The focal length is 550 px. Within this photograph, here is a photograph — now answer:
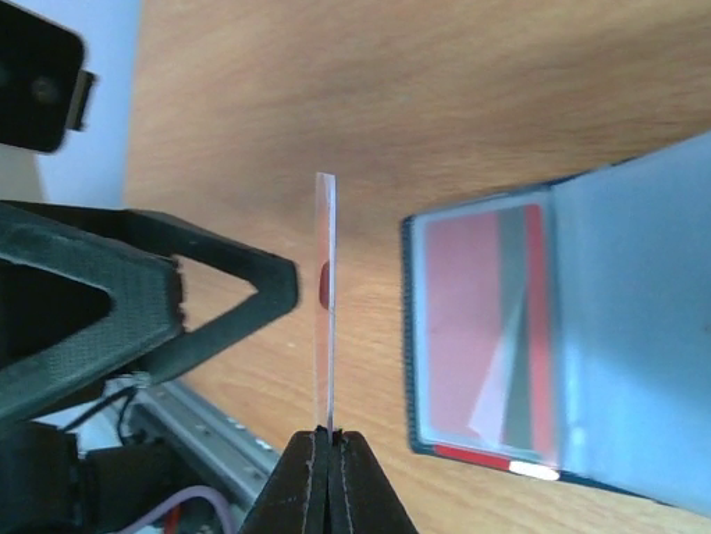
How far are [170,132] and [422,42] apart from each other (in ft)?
1.05

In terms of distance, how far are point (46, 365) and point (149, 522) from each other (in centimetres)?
33.2

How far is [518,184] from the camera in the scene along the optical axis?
209 millimetres

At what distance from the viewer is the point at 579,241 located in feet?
0.58

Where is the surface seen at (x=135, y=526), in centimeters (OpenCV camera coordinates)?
(-16.2, 19.1, 39.1)

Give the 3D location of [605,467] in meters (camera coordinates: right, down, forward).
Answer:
(0.075, 0.060, 0.166)

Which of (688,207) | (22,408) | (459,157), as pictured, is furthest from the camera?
(459,157)

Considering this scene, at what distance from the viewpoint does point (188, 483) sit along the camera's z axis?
0.40 metres

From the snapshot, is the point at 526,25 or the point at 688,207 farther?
the point at 526,25

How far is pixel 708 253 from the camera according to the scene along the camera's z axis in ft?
0.45

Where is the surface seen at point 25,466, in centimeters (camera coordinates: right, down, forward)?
(-21.6, 13.1, 34.3)

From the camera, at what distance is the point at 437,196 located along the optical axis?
0.24m

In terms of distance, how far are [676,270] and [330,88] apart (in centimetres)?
21.3

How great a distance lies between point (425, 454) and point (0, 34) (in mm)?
215

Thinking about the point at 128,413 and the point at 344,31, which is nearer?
the point at 344,31

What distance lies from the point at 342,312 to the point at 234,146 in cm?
17.5

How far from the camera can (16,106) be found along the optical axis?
168mm

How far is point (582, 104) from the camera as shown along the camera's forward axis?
0.626 ft

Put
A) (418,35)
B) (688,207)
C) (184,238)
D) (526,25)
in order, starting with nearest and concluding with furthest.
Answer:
(688,207), (184,238), (526,25), (418,35)

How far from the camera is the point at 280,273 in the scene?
0.552 feet

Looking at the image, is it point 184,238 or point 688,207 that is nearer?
point 688,207

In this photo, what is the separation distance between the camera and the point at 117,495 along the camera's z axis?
15.09 inches

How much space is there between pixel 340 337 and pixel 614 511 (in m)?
0.15
